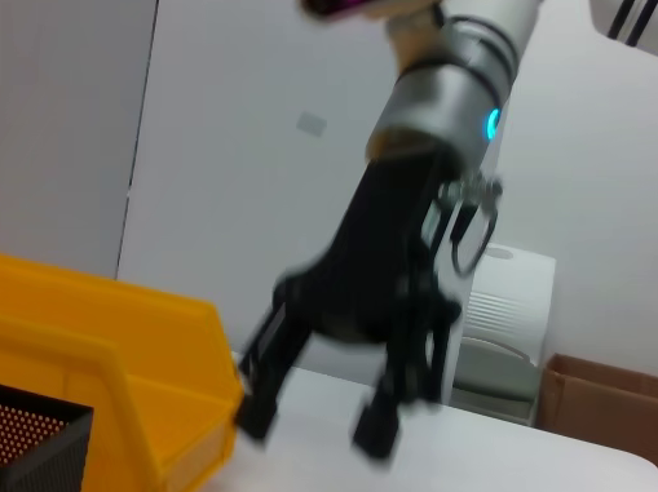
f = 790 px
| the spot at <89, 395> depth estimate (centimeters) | 40.1 |
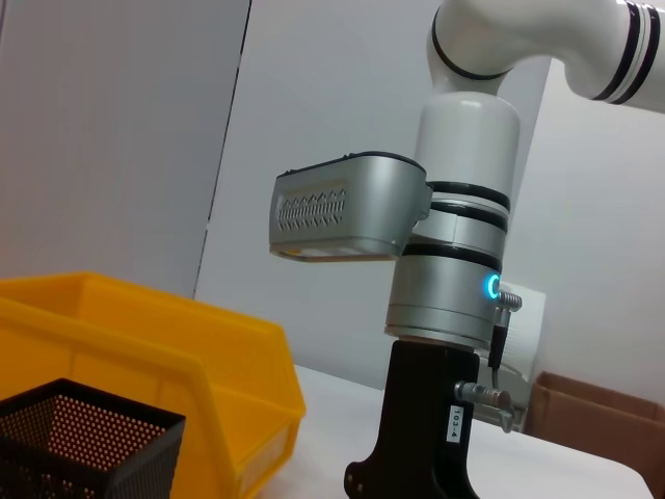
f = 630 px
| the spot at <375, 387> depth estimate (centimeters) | 84.8 |
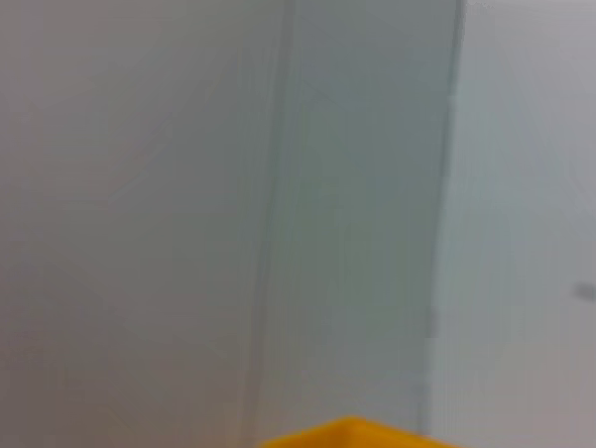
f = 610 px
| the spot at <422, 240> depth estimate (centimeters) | 84.4 |
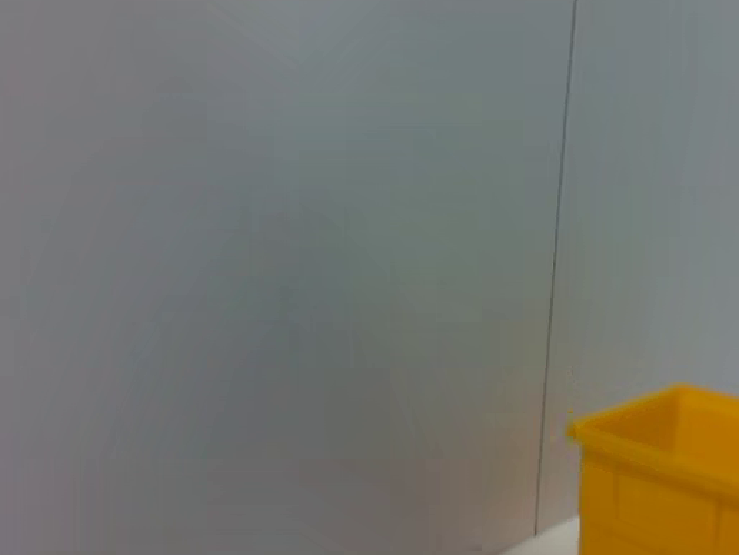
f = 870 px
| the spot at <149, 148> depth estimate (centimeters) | 39.4 |
